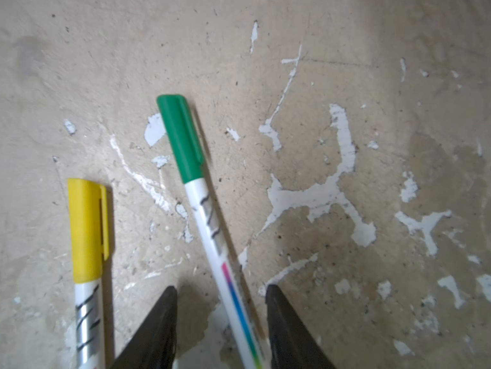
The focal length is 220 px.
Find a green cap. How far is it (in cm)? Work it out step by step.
Pixel: (173, 105)
Opposite edges: (169, 95), (196, 178)
Apparent span = √((196 - 169)² + (178 - 95)²) = 87 px
Physical span ≈ 3.8 cm
Distance = focal length × physical span / apparent span = 220 × 3.8 / 87 = 9.6 cm
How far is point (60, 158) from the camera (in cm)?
10.5
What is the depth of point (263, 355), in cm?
10.0
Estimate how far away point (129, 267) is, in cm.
10.2
